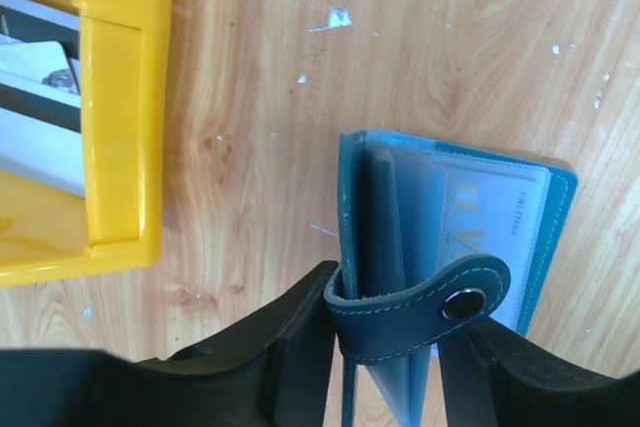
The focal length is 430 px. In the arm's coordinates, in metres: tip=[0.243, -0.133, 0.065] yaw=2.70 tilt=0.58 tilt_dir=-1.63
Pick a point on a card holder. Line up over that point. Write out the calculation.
Card holder: at (454, 208)
Going straight down, the gripper lands at: (381, 286)
Gap right in the picture ≈ 0.019 m
Gap up in the picture ≈ 0.016 m
Picture right, in the arm's axes = (cos(yaw), sin(yaw)) = (cos(2.70), sin(2.70)) = (-0.904, 0.427)
Picture up, in the arm's axes = (-sin(yaw), cos(yaw)) = (-0.427, -0.904)
Move = gap right × picture right + gap up × picture up = 0.019 × (-0.904, 0.427) + 0.016 × (-0.427, -0.904) = (-0.024, -0.006) m
Goal = tip + move = (0.243, -0.133) + (-0.024, -0.006) = (0.219, -0.139) m
Length of the move = √((-0.024)² + (-0.006)²) = 0.025 m
Already lined up (within 0.02 m)? 0.025 ≥ 0.02, so no
